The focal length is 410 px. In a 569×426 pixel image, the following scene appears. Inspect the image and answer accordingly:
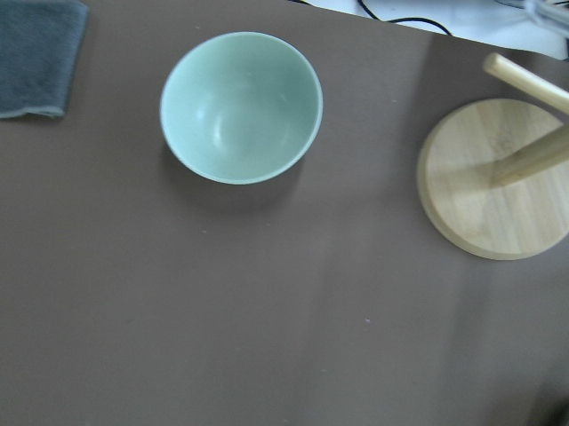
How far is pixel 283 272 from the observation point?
0.371 m

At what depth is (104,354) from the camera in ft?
1.187

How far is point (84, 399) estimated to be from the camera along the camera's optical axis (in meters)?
0.356

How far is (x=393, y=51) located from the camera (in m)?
0.406

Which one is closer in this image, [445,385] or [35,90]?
[445,385]

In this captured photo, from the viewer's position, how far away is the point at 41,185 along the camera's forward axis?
390mm

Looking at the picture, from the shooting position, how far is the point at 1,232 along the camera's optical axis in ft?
1.256

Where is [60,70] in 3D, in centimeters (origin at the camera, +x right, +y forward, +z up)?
(-22.1, 40.1, 13.8)

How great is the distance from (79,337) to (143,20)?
31.4cm

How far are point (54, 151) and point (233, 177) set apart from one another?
0.184 metres

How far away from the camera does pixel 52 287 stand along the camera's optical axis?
37.3cm

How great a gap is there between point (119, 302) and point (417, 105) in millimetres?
333

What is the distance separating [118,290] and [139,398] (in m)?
0.095

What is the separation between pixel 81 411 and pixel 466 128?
426 mm

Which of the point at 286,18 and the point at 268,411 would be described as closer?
the point at 268,411

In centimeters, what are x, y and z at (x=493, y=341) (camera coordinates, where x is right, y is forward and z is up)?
(18.1, 35.7, -11.3)

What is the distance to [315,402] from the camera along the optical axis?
352 millimetres

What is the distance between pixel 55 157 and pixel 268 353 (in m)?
0.273

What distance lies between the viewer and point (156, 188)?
0.387m

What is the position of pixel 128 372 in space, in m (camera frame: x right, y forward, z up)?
(-0.137, 0.359, -0.141)

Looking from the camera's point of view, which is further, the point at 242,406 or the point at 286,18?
the point at 286,18
